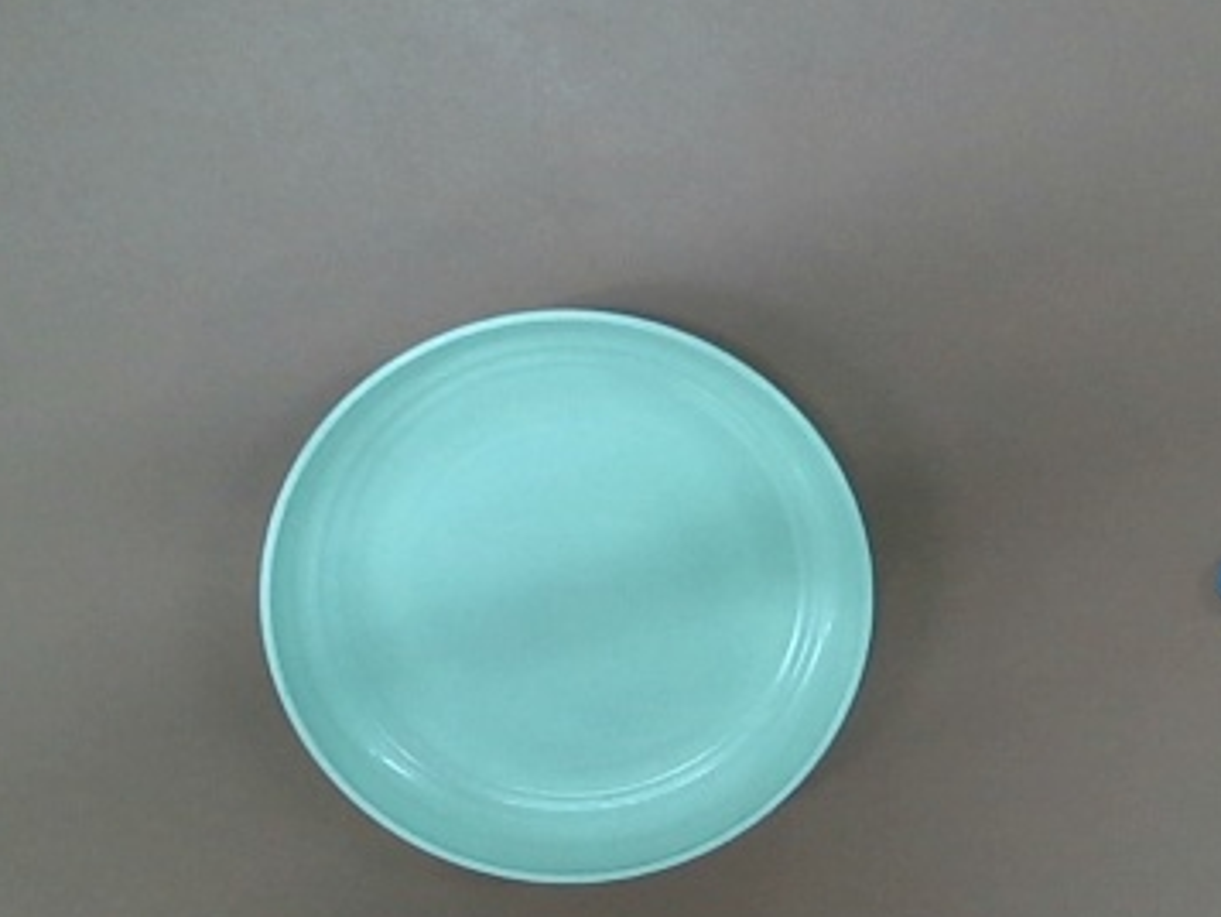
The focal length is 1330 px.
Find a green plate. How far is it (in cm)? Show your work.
Pixel: (566, 593)
Edges: (261, 597), (870, 597)
Apparent span = 870 - 261 = 609 px
Physical span ≈ 19.7 cm
Depth = focal length * physical span / apparent span = 1330 * 19.7 / 609 = 43.0 cm
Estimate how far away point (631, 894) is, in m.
0.491
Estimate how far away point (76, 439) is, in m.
0.424
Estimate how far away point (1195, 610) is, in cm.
48.0
